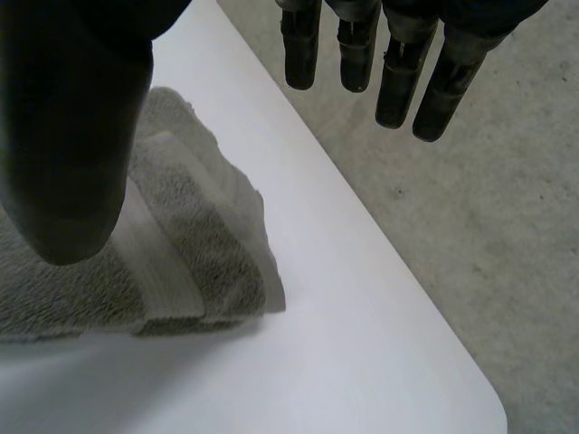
| d_depth(the surface at (x=214, y=84), the surface at (x=80, y=346)) (meters) | 0.38 |
| depth difference (the surface at (x=560, y=220) farther than the surface at (x=327, y=403)) (meters) | 0.24 |
| distance camera to the surface at (x=343, y=216) (meters) | 0.65 |
| closer one (the surface at (x=390, y=207), the surface at (x=269, y=219)) | surface at (x=269, y=219) |
| d(the surface at (x=343, y=216), the surface at (x=390, y=207)) (meters) | 0.14 |
